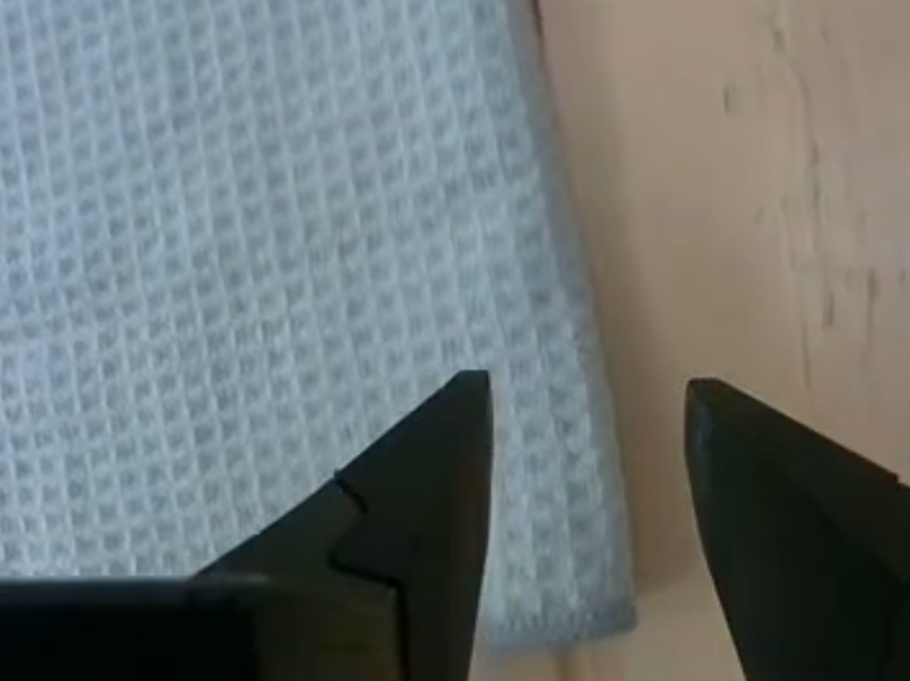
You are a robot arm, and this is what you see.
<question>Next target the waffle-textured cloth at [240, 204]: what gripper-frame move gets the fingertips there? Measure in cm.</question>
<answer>Left: 7.5 cm, up: 0.2 cm, forward: 9.3 cm</answer>
